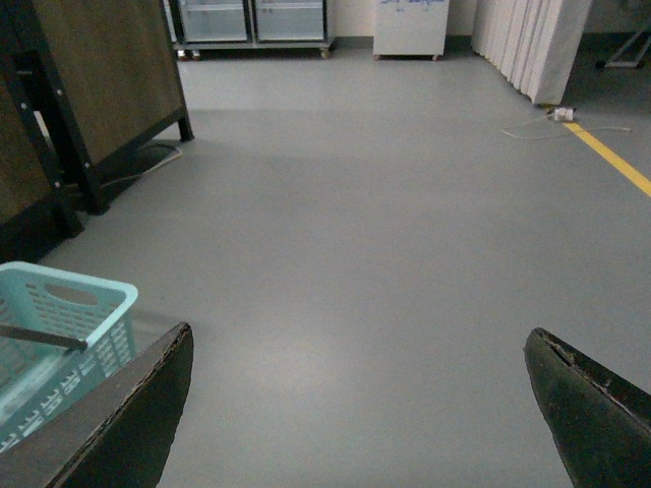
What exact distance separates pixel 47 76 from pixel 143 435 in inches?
48.11

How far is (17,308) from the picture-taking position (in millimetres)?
707

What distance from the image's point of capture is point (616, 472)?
0.07 m

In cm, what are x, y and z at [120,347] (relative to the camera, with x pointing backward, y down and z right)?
(-61.6, 15.1, -31.4)

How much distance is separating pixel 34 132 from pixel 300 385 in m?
0.90

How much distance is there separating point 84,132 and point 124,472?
1.30 meters

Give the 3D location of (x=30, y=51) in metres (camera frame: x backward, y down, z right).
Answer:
(-0.962, -0.474, -0.708)

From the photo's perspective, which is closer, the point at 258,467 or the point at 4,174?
the point at 258,467

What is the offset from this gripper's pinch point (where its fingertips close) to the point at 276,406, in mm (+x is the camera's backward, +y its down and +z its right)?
(-586, 245, -92)

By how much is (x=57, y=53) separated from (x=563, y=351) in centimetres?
130.8

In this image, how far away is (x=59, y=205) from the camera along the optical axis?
1082 millimetres

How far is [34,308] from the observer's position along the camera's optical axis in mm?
716

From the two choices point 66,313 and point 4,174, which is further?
point 4,174

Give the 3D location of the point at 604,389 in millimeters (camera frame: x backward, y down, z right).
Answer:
(-76, 27, 53)

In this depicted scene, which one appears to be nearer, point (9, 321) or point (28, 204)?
point (9, 321)

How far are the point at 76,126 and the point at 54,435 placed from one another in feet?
4.16

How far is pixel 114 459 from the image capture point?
0.07 m

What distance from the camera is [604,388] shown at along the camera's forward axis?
0.08m

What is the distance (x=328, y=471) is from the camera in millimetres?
595

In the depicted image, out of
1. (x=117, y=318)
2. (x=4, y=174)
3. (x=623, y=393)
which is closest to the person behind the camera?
(x=623, y=393)

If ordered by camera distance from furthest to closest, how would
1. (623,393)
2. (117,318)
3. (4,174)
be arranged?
(4,174), (117,318), (623,393)

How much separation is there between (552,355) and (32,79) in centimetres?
127.6

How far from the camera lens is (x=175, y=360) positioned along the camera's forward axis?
8.7cm

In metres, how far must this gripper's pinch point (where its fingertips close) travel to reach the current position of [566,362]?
0.05

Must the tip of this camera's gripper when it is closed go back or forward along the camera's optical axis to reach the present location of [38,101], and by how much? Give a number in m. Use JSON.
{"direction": "forward", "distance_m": 0.924}

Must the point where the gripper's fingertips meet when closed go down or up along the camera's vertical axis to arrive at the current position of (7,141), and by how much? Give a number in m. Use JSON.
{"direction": "up", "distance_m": 0.269}

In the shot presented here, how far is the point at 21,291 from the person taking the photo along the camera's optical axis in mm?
697
